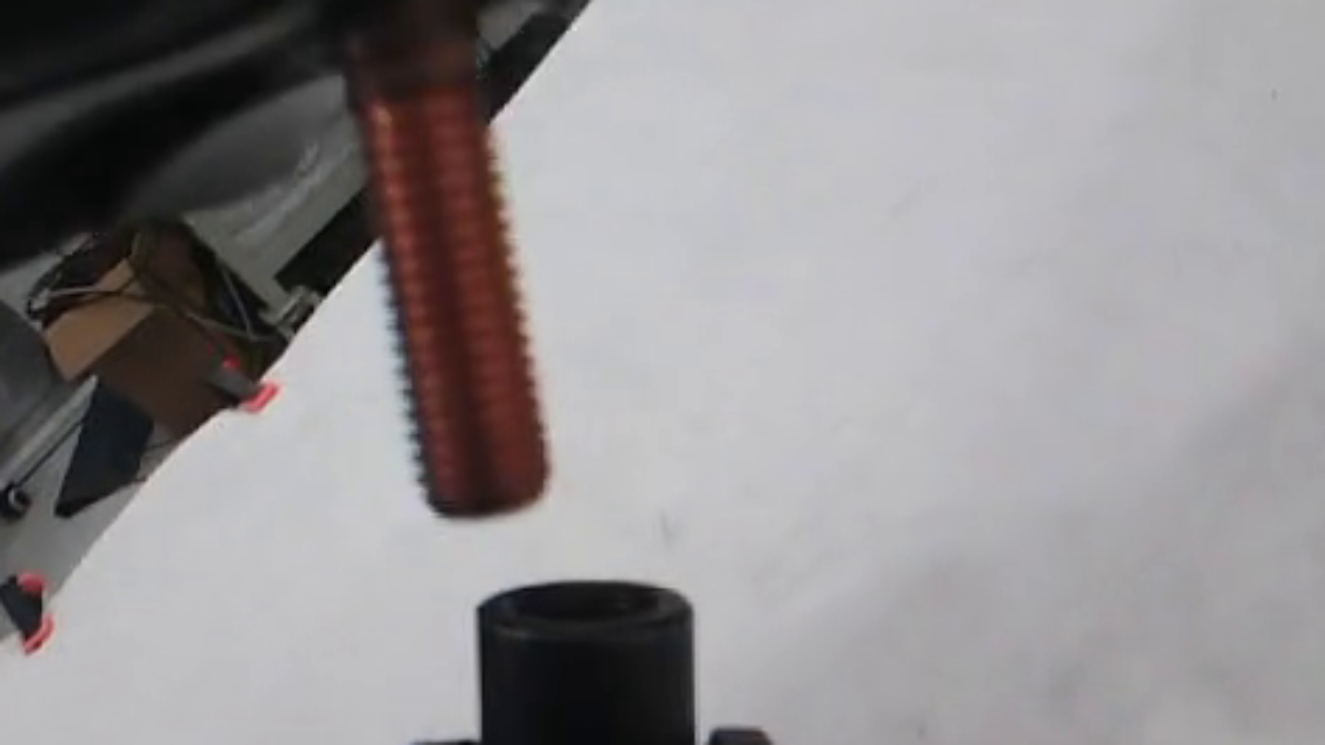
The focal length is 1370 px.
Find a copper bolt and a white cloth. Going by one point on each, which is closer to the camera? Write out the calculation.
Copper bolt: pixel (438, 200), depth ≈ 9.7 cm
White cloth: pixel (998, 295), depth ≈ 43.4 cm
Depths: 9.7 < 43.4
Answer: copper bolt
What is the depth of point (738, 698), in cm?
38.6
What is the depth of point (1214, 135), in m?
0.428
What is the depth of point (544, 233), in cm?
62.4
